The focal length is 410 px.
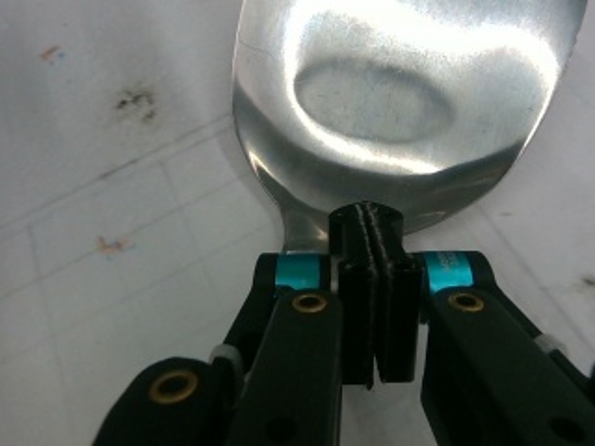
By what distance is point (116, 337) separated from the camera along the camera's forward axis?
0.380 feet

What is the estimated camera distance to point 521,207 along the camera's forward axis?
0.364 feet

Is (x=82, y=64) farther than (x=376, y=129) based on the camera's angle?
Yes

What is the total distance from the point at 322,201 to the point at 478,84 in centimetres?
4.7

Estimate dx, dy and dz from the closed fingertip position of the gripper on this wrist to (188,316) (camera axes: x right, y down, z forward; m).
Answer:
(-0.046, 0.020, 0.003)

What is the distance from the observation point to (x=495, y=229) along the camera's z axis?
0.110m

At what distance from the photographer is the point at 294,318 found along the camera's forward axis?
62 mm

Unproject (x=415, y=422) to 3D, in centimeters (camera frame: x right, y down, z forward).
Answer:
(2.8, 4.8, 9.5)

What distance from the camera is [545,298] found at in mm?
100

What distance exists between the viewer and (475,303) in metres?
0.065

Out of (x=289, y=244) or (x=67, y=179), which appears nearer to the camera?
(x=289, y=244)

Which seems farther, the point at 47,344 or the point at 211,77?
the point at 211,77

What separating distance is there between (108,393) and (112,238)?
1.79 inches

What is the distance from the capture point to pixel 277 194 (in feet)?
0.357

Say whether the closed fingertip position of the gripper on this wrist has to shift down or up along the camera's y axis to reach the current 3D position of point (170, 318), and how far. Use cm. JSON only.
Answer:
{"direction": "down", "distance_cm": 2.1}

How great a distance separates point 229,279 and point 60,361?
0.052 metres

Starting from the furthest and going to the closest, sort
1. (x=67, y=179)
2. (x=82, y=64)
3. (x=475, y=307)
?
(x=82, y=64) → (x=67, y=179) → (x=475, y=307)

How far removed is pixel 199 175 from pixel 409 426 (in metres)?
0.095

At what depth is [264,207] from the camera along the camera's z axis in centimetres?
12.2

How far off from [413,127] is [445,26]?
1.00 inches

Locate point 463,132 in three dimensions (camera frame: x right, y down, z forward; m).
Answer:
(0.040, -0.022, 0.095)

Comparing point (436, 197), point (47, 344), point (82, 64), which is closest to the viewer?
point (436, 197)

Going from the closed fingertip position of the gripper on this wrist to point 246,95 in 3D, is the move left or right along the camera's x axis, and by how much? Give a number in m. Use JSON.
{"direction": "left", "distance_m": 0.029}

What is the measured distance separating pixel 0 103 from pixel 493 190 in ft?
0.600

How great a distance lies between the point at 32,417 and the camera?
11.1cm

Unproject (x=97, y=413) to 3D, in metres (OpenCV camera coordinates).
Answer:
(-0.052, 0.050, 0.108)

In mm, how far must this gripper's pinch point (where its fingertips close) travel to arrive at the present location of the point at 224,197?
44
